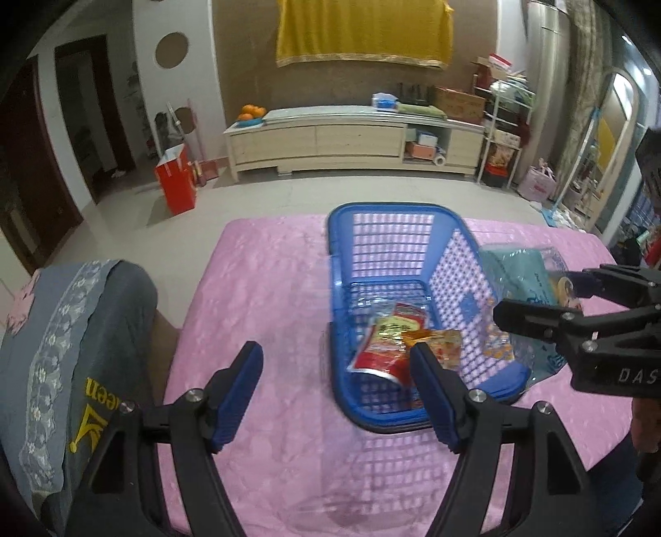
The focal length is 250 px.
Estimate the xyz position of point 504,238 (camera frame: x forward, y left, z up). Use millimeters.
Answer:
(465, -377, 84)

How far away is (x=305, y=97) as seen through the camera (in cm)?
144.2

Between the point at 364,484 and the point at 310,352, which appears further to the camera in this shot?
the point at 310,352

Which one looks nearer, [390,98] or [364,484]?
[364,484]

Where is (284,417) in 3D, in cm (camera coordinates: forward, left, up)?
(25.8, 5.8, -16.4)

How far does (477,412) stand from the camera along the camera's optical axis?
0.204 feet

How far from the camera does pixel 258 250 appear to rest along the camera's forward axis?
449 millimetres

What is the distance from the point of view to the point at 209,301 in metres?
0.372

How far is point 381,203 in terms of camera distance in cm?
31.8

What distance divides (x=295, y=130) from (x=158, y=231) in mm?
1025

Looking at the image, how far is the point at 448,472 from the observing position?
201mm

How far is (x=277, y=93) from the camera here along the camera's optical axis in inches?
55.14

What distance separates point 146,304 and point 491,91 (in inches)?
80.02

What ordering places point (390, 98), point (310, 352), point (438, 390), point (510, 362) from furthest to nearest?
point (390, 98)
point (310, 352)
point (510, 362)
point (438, 390)

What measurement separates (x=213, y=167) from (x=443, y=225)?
6.213 ft

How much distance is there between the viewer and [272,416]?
0.850 ft

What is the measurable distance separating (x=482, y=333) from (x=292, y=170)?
1.623 m

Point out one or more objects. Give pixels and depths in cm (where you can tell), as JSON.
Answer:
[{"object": "grey-covered chair", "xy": [83, 331]}, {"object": "blue plastic basket", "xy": [392, 207], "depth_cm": 31.6}, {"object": "red snack packet", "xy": [388, 343], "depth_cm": 28.5}, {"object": "pink tablecloth", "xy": [269, 289], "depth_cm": 38.7}]
